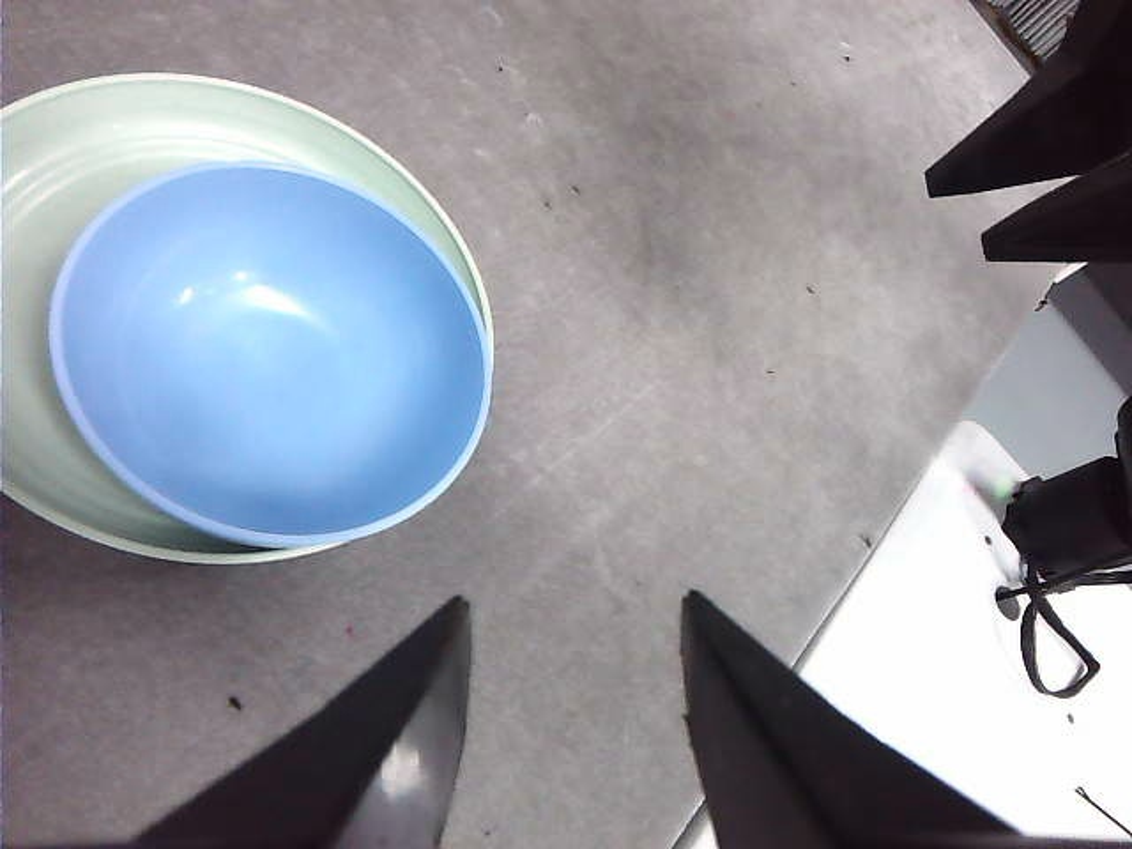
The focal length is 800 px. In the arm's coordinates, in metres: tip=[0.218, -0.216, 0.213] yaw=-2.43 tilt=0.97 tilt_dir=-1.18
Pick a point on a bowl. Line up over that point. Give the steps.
Bowl: at (269, 352)
Going straight down, the gripper lands at: (347, 778)
Gap right in the image ≈ -0.055 m
Gap up in the image ≈ 0.143 m
Image right, in the arm's axes = (cos(yaw), sin(yaw)) = (cos(-2.43), sin(-2.43)) = (-0.757, -0.653)
Image up, in the arm's axes = (-sin(yaw), cos(yaw)) = (0.653, -0.757)
Move = gap right × image right + gap up × image up = -0.055 × (-0.757, -0.653) + 0.143 × (0.653, -0.757) = (0.135, -0.072) m
Target = tip + move = (0.218, -0.216) + (0.135, -0.072) = (0.353, -0.288) m
Distance to move = √(0.135² + (-0.072)²) = 0.153 m
Lined up before the move (within 0.02 m)? 0.153 ≥ 0.02, so no
